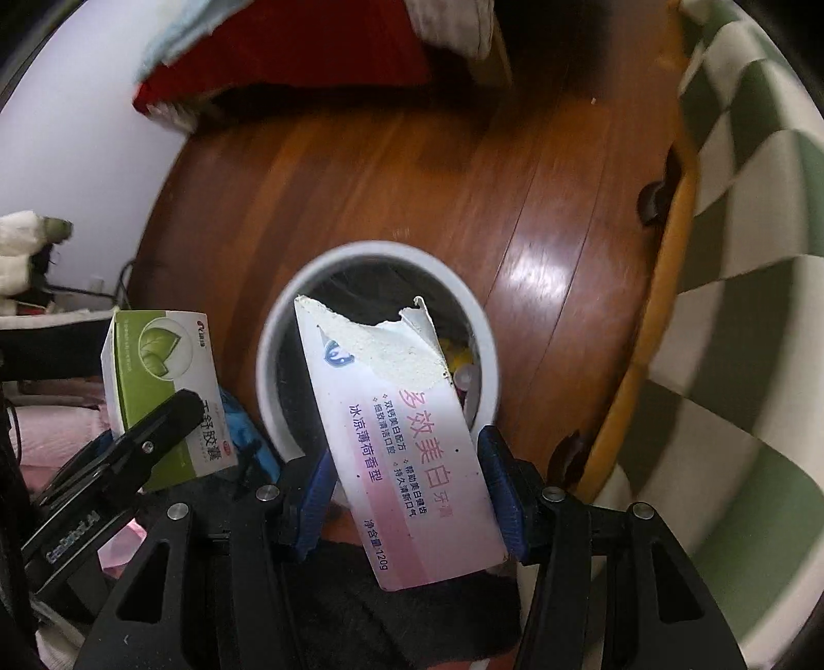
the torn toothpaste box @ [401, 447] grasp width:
0.04 meters.
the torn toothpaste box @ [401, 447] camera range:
0.10 meters.
